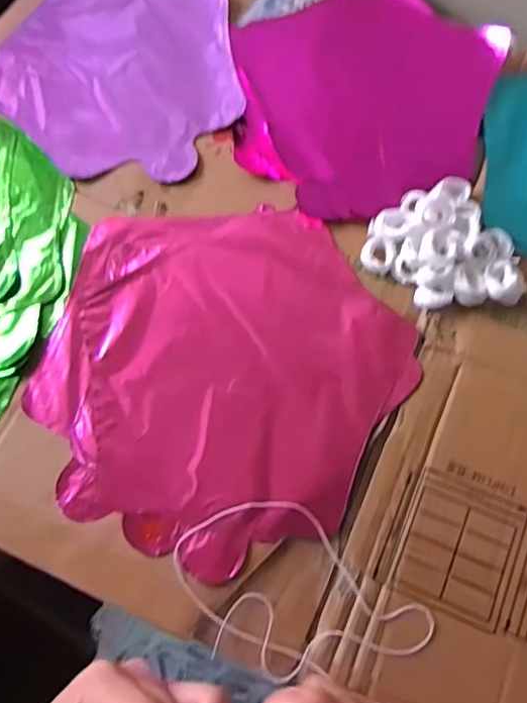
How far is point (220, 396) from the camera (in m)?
0.405
